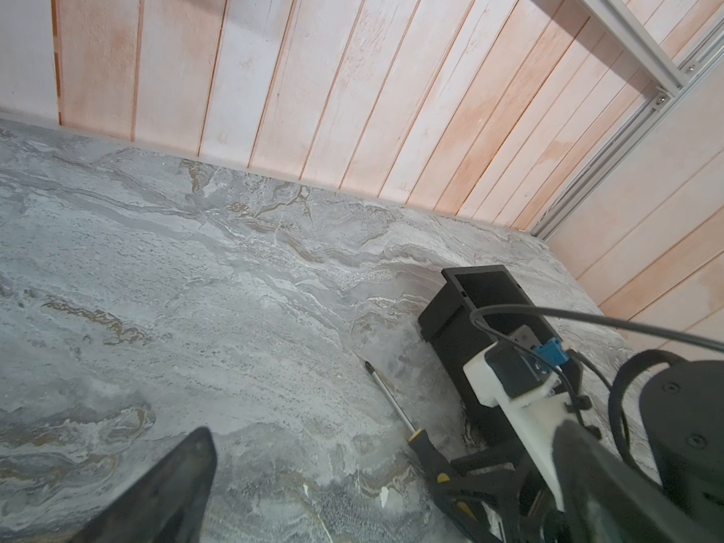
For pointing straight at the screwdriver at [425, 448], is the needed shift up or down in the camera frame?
Down

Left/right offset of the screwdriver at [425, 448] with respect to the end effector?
0.034m to the right

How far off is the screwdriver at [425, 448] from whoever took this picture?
0.287m

